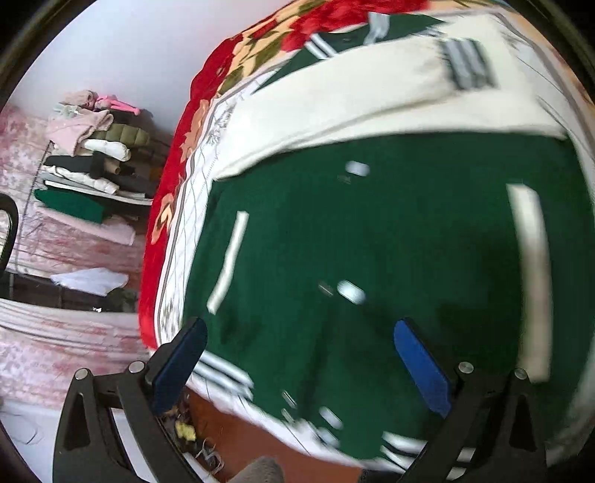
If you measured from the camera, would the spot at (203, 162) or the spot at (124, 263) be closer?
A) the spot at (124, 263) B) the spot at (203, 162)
B
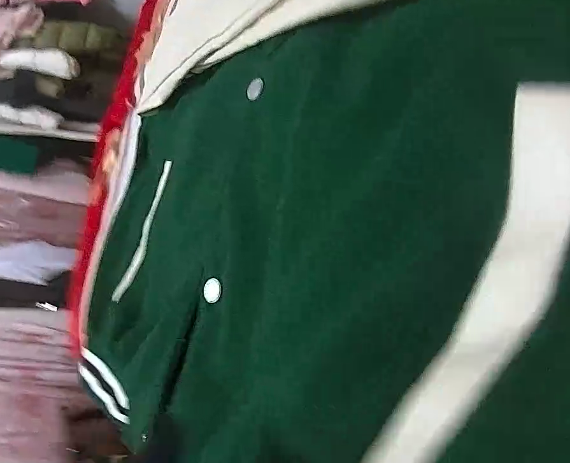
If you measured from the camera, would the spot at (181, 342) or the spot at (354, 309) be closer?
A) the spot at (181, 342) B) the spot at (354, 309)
B
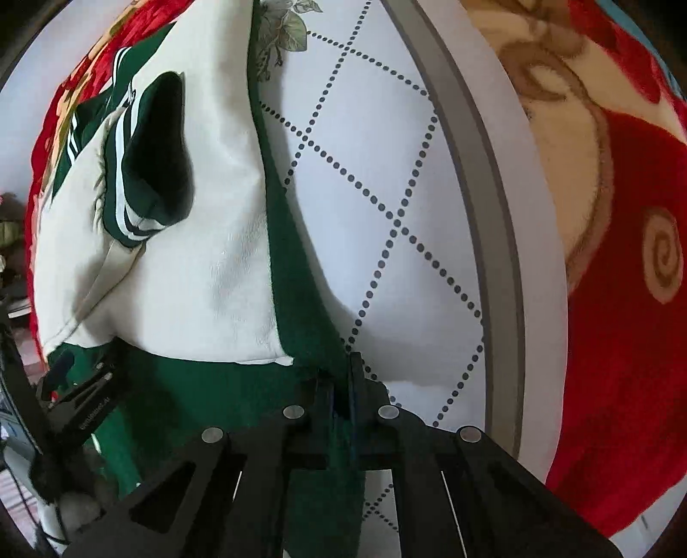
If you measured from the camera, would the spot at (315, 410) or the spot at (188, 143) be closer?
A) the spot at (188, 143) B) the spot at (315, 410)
B
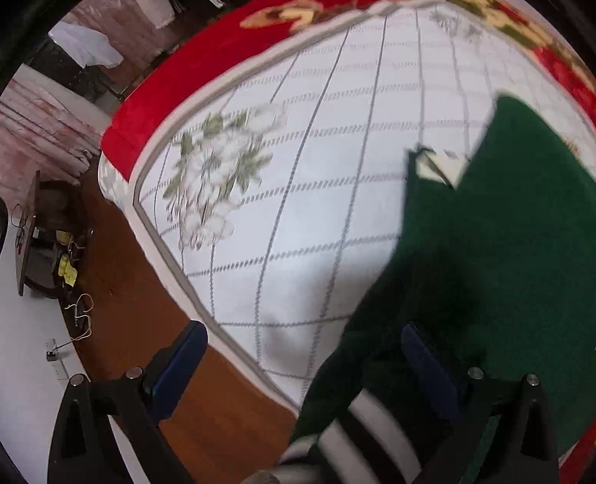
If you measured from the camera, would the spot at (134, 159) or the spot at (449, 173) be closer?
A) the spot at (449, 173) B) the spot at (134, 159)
A
